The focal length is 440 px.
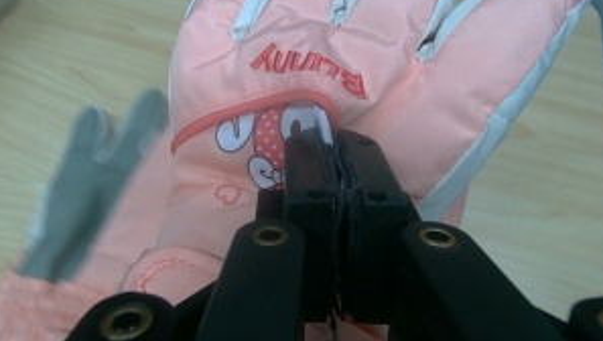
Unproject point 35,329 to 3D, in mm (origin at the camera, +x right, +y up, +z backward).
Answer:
(-138, -82, -226)

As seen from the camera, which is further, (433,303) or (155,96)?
(155,96)

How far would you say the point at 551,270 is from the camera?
28.2 centimetres

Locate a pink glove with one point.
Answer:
(342, 57)

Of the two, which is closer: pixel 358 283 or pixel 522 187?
pixel 358 283

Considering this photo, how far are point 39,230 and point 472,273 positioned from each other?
10.10 inches

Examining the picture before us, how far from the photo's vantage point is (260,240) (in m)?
0.072

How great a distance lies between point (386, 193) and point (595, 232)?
11.15 inches

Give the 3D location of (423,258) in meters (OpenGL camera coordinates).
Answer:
(0.018, -0.013, -0.068)

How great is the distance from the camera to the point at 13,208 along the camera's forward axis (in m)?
0.272

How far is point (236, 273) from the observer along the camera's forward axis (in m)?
0.063

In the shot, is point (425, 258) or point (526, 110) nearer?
point (425, 258)

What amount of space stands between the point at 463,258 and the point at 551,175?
29.3cm

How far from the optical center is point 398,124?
0.394 ft

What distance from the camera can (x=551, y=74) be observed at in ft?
1.209

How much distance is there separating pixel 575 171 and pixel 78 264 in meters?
0.333

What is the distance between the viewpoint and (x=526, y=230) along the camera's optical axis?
0.295 m

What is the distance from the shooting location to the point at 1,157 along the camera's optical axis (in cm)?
28.9
